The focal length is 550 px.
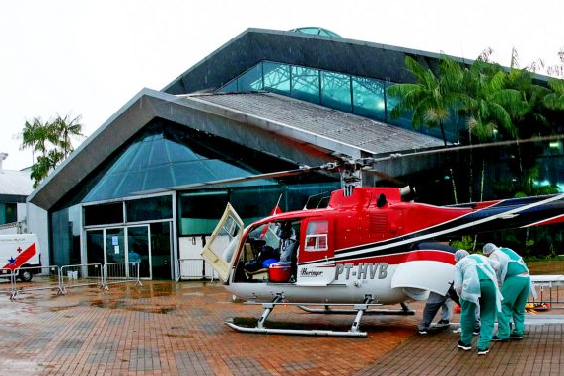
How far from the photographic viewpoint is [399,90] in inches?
881

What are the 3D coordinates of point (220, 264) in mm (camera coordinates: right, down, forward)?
(-1291, 1625, 11591)

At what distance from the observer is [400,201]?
32.9 feet

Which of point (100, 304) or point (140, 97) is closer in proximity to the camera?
point (100, 304)

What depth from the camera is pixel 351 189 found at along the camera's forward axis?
34.0 ft

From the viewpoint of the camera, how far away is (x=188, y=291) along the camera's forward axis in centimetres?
1811

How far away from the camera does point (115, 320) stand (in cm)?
1224

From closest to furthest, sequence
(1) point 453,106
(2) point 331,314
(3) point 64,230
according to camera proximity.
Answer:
(2) point 331,314
(1) point 453,106
(3) point 64,230

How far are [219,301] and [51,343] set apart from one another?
20.0ft

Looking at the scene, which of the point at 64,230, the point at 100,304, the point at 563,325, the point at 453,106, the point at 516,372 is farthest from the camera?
the point at 64,230

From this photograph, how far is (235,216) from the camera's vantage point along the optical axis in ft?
40.5

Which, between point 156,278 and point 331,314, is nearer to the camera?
point 331,314

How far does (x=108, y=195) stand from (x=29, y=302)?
9747 millimetres

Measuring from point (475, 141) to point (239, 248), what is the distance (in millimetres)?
15246

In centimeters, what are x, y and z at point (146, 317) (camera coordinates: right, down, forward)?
(-307, 294, 1257)

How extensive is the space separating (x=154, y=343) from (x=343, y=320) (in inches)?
155

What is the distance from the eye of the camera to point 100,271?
26.4 meters

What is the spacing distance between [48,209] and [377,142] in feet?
64.3

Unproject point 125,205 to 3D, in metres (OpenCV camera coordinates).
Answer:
(-6.95, 0.81, 24.95)

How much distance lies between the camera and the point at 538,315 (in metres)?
8.77

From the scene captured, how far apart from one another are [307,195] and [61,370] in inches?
521

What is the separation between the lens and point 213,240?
39.8ft
